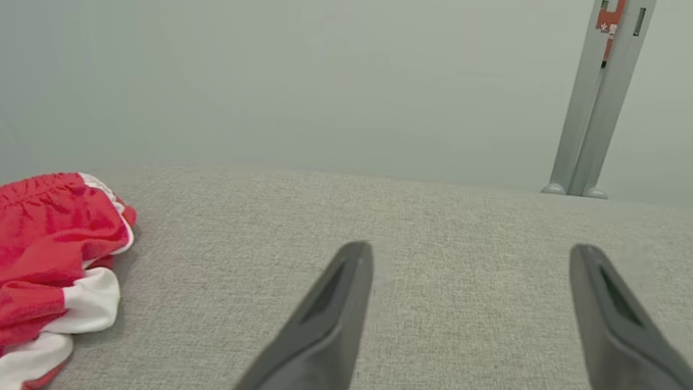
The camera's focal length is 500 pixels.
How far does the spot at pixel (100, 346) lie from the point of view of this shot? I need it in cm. Approximately 25.8 cm.
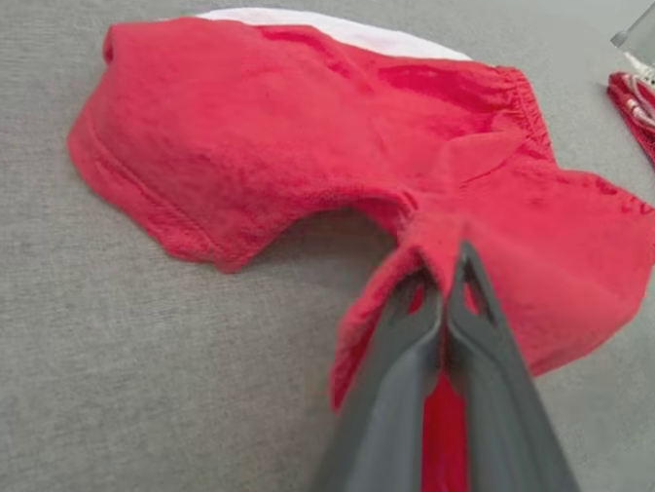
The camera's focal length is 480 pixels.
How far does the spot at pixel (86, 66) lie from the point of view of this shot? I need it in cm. Approximately 23.4 cm.
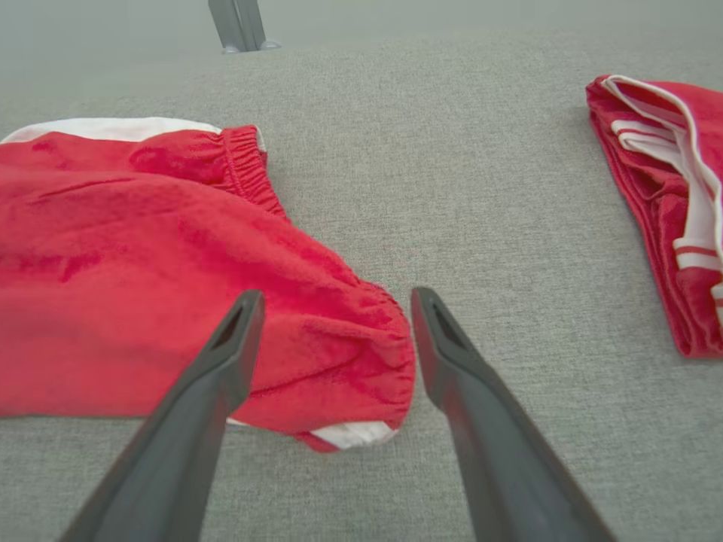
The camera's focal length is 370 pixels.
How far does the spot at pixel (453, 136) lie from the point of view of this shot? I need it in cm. Approximately 24.8 cm.
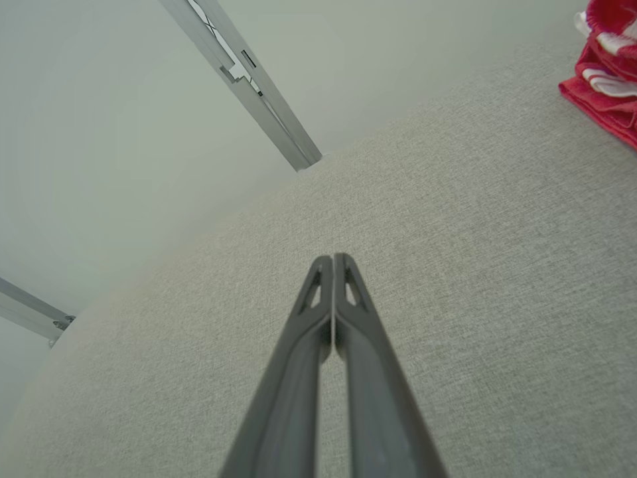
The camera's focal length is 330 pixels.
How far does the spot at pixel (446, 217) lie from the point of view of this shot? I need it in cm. Approximately 23.8 cm.
